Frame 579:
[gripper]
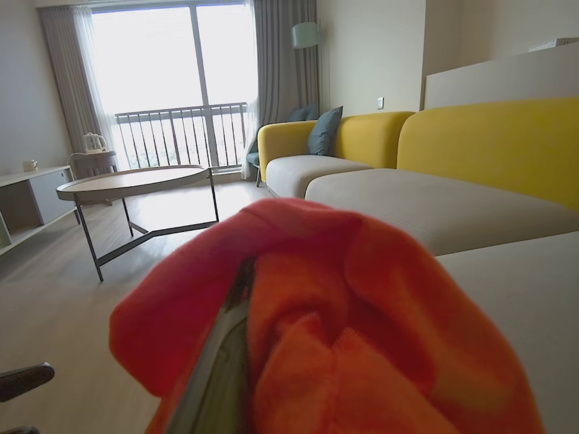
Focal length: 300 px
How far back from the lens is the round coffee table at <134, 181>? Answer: 1.36 m.
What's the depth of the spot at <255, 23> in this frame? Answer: 3.13 m.
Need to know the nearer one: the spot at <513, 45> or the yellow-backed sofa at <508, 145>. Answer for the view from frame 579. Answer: The yellow-backed sofa at <508, 145>.
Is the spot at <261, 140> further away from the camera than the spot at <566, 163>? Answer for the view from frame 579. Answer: Yes.
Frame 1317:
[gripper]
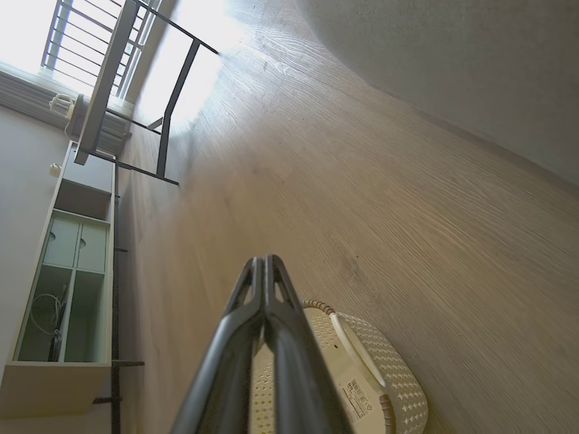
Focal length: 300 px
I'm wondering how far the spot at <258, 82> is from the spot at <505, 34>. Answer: 1.00 m.
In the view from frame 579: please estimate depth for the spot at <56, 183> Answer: 2.01 m.
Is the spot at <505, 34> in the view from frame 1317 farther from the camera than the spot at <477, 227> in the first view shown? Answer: No.
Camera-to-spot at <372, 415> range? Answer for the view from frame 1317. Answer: 0.47 m.
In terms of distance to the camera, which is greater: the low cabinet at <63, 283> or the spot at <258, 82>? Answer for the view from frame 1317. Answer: The low cabinet at <63, 283>.
